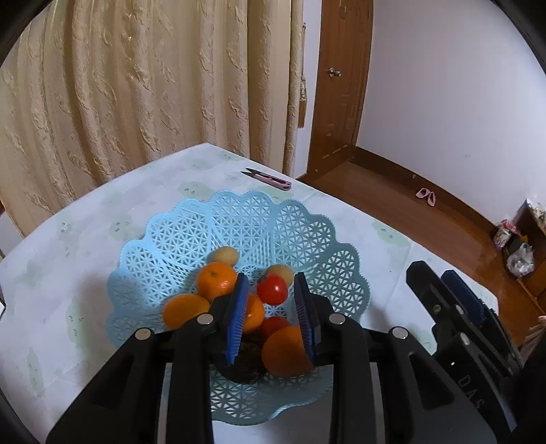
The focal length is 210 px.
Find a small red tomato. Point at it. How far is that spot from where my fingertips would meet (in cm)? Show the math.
Where the fingertips would meet: pixel (270, 280), depth ≈ 13.1 cm
Small red tomato: pixel (272, 289), depth ≈ 17.5 cm
Ahead = object depth − fingertip depth = 17.5 − 13.1 = 4.4 cm
Right of the fingertips ≈ 0.1 cm
Down from the fingertips ≈ 2.0 cm
Distance = √(ahead² + right² + down²) = √(4.4² + 0.1² + 2.0²) = 4.8 cm
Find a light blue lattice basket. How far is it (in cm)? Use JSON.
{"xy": [160, 264], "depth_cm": 18.9}
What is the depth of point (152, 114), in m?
0.45
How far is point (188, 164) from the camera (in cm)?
39.6
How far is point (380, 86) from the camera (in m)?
1.59
